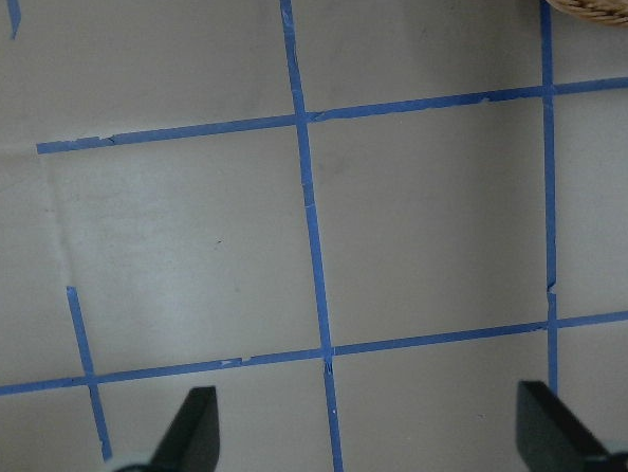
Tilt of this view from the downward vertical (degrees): 13 deg
